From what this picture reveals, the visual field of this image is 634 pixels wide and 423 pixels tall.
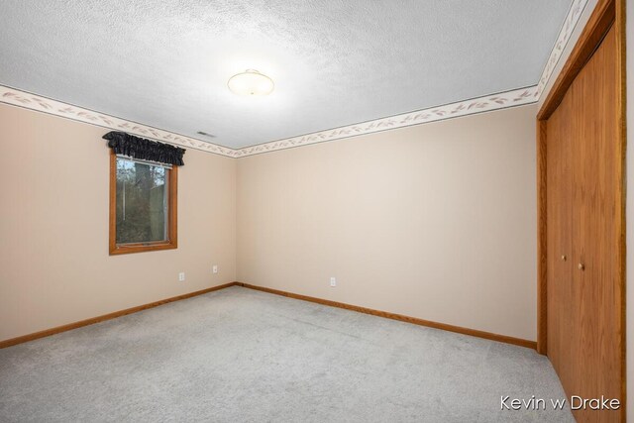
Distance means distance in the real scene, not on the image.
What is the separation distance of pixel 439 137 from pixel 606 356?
2.36 meters

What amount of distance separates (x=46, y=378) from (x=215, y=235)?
8.88ft

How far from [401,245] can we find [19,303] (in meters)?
3.94

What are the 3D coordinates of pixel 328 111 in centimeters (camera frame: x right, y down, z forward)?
(13, -116, 327)

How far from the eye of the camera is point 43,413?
68.4 inches

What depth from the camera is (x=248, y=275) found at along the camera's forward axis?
4828 millimetres

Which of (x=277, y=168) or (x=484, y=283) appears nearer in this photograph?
(x=484, y=283)

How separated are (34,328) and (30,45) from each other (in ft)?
8.47

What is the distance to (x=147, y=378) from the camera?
2.12m

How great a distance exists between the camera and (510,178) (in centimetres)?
274

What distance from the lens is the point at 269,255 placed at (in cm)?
454

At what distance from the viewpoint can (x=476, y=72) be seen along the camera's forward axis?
2412 mm

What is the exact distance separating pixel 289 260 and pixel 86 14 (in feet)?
11.1

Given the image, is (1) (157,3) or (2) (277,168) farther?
(2) (277,168)

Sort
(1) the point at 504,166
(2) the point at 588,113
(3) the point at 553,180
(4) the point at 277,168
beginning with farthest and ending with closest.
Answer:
1. (4) the point at 277,168
2. (1) the point at 504,166
3. (3) the point at 553,180
4. (2) the point at 588,113

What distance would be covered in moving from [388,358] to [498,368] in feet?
2.83

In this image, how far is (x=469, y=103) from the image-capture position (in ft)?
9.70

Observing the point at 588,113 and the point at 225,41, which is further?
the point at 225,41

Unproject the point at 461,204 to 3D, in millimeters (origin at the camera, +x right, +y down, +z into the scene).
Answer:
(1527, -73, 2990)

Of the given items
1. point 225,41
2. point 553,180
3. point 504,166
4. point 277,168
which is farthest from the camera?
point 277,168

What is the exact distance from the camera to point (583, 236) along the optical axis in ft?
5.32

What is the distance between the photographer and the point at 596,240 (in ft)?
4.72

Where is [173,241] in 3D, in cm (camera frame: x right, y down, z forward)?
(-205, 42, 404)
